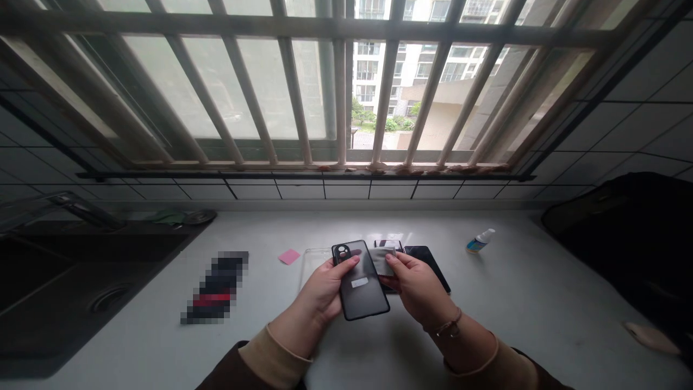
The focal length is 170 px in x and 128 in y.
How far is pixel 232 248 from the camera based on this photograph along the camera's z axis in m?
0.468

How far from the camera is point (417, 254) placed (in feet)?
1.493

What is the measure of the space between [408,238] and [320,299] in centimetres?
32.4

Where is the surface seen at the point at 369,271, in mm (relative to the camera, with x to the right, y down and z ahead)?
(44, 196, 333)

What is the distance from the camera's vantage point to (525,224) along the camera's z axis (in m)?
0.554

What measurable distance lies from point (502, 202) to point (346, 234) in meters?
0.582

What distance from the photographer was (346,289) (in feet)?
1.023

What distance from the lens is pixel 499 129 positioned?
0.464m

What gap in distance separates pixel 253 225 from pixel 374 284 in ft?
1.424

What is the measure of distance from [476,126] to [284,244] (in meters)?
0.862

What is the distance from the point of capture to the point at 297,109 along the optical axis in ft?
1.370

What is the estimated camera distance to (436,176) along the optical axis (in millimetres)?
541

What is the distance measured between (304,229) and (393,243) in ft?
0.898

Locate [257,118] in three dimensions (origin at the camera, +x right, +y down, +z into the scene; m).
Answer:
(-0.215, -0.246, 0.428)

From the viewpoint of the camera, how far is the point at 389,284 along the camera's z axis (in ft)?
1.067

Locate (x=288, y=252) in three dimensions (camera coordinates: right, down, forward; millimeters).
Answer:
(-154, 205, 466)

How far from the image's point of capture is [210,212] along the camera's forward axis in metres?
0.627
